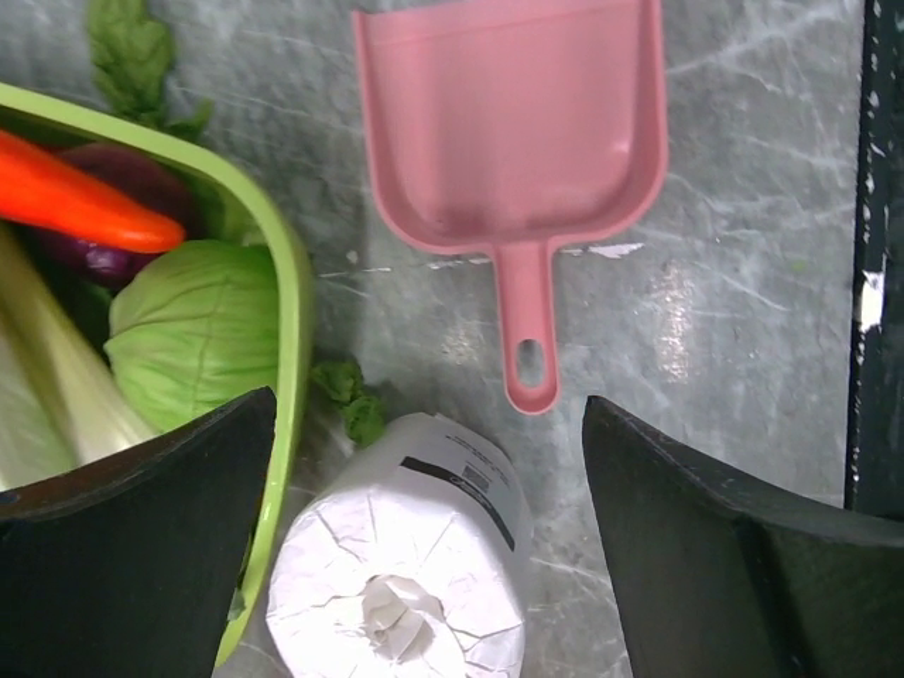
> Seen from the wrist camera, is moving the orange carrot toward the pink dustpan a move to the right or to the left?
right
> which way does the pink dustpan need to move to get to the lime green plastic tray at [48, 120]? left or right?
left
